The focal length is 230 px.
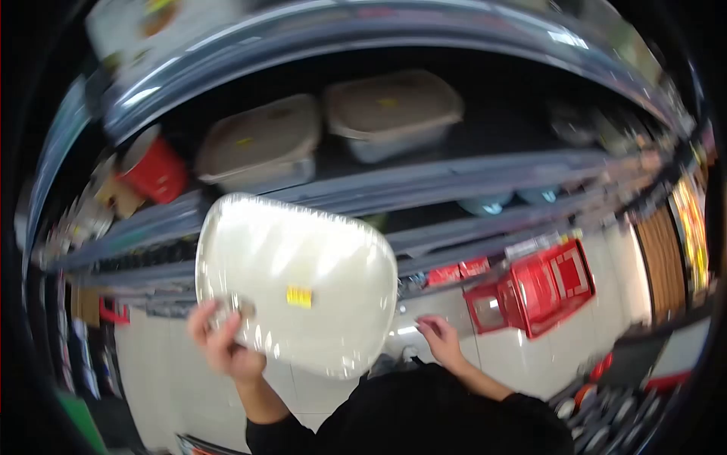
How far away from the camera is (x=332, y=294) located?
171 mm

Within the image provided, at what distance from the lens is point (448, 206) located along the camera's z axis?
52.6 cm

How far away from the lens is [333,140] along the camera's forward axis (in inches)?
11.56

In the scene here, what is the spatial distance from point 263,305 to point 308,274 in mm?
55

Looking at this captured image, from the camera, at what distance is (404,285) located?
1022 millimetres

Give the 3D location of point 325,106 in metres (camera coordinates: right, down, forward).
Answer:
(-0.058, -0.149, 0.286)

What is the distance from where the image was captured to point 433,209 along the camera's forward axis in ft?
1.722

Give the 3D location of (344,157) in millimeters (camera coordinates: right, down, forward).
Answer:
(-34, -85, 320)

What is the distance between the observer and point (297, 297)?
0.175 meters

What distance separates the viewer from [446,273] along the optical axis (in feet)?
3.633

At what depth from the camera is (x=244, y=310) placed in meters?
0.177

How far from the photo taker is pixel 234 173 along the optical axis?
0.852 ft

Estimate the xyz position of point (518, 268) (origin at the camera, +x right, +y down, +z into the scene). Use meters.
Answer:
(0.723, 0.244, 0.943)
